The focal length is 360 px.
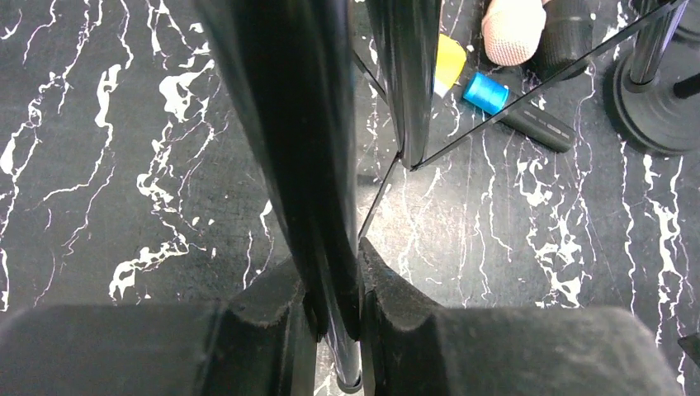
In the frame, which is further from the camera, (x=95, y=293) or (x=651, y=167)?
(x=651, y=167)

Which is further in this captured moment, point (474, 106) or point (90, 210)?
point (474, 106)

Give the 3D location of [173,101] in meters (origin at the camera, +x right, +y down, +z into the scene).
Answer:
(-0.137, -0.080, 0.286)

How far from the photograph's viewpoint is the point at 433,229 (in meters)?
0.297

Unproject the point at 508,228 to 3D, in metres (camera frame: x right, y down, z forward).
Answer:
(0.141, 0.023, 0.305)

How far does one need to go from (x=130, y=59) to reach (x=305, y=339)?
30.4cm

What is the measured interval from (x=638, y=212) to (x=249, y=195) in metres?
0.347

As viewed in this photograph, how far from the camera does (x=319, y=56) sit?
0.041 m

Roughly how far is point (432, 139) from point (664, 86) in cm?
22.1

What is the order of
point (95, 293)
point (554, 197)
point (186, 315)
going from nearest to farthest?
1. point (186, 315)
2. point (95, 293)
3. point (554, 197)

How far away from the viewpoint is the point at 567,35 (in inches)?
11.63

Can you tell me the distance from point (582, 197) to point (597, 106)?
0.298 feet

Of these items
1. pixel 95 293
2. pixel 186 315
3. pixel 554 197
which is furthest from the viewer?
pixel 554 197

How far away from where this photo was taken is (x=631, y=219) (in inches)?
12.62

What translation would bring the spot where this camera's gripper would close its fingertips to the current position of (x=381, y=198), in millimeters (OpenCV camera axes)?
(34, -20, 146)

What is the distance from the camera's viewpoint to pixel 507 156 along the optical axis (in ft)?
1.032

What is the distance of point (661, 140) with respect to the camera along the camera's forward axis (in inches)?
12.47

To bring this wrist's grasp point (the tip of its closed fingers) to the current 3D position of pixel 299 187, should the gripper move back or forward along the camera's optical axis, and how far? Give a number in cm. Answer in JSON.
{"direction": "back", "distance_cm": 9.6}

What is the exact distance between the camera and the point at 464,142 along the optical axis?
0.311 meters

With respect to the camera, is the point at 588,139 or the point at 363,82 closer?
the point at 363,82

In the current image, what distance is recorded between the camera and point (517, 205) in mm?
309

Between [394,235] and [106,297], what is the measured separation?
22.3 cm

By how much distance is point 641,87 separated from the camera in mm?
319

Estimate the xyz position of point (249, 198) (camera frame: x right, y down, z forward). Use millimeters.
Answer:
(-74, -2, 283)

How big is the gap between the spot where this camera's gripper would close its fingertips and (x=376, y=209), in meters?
0.148

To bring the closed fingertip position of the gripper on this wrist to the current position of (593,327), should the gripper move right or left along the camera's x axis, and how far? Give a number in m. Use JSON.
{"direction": "right", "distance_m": 0.025}

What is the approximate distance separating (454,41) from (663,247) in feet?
0.871
